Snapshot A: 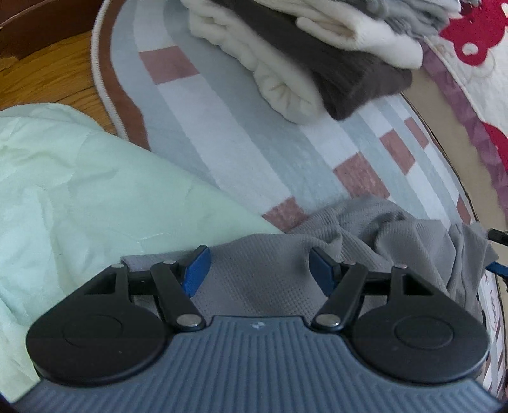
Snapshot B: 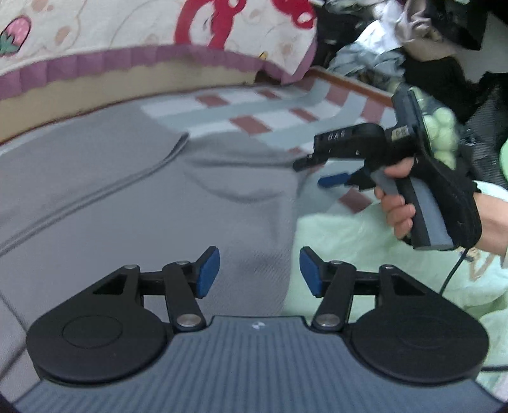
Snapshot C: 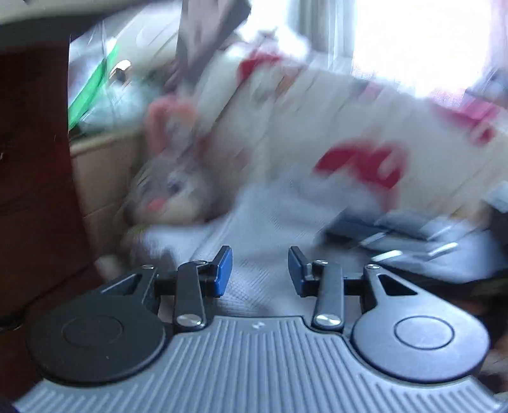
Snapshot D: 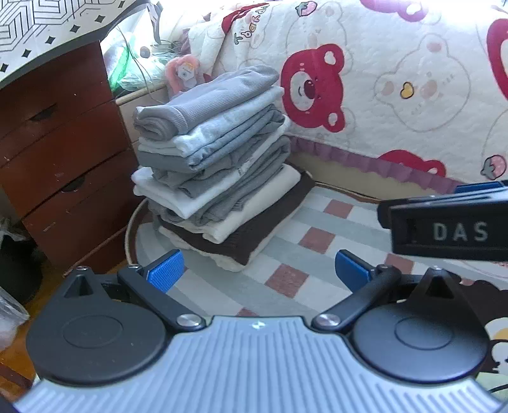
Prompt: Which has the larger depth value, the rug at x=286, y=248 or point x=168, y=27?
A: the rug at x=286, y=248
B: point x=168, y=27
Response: B

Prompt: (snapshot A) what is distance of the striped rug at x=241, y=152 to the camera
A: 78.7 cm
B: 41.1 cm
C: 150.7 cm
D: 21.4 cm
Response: D

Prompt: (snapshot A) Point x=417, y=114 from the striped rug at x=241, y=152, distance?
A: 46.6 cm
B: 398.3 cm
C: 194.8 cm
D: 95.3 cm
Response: A

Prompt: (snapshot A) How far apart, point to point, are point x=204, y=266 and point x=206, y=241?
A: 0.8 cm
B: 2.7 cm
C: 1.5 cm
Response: B

